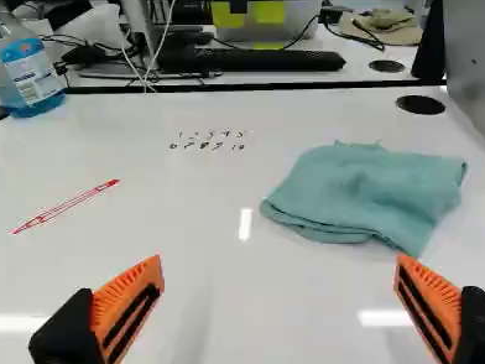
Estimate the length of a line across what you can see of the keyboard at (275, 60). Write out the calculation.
Physical size ≈ 43.1 cm
Edges: (157, 60), (344, 60)
Apparent size = 344 − 157 = 187 px
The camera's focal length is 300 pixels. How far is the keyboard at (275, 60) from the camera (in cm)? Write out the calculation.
Distance from the camera = focal length × physical size ÷ apparent size = 300 × 43.1 ÷ 187 = 69.1 cm
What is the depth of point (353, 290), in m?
0.260
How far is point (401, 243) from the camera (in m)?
0.286
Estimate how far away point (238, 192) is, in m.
0.364
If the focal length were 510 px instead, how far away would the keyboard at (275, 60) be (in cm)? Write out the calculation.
Distance from the camera = focal length × physical size ÷ apparent size = 510 × 43.1 ÷ 187 = 117.5 cm
